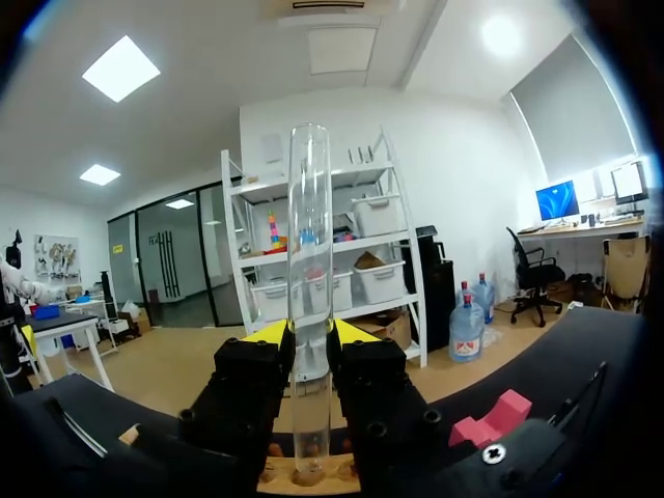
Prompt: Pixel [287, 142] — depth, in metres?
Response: about 1.831 metres

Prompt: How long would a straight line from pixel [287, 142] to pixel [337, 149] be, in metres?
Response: about 0.453 metres

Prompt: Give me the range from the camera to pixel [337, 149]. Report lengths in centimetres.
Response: about 182.8 centimetres

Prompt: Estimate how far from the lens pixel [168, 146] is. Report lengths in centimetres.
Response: about 219.1 centimetres

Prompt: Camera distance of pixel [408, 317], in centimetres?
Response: about 138.0 centimetres

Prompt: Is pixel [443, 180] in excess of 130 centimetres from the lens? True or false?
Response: true

